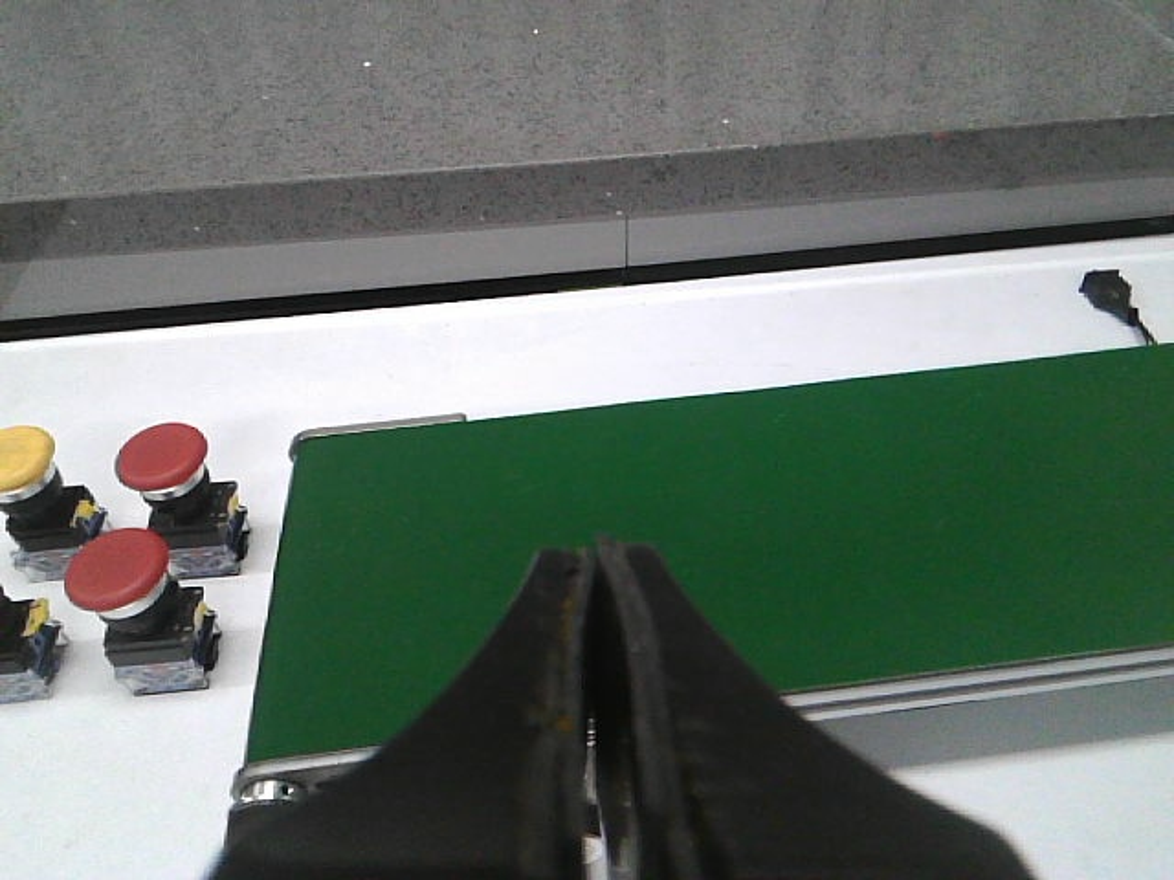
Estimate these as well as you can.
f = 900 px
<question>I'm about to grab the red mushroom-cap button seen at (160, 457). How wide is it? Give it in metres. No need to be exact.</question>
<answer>It measures about 0.04 metres.</answer>
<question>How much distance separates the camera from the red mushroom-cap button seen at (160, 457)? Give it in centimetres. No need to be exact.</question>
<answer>Roughly 39 centimetres from the viewpoint.</answer>
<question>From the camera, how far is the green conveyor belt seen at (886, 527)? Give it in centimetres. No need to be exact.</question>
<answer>About 36 centimetres.</answer>
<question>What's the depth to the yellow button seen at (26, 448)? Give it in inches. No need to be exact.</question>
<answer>I'd say 16 inches.</answer>
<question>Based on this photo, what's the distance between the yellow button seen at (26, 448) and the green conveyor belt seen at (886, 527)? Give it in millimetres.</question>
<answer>Best guess: 369 millimetres.</answer>
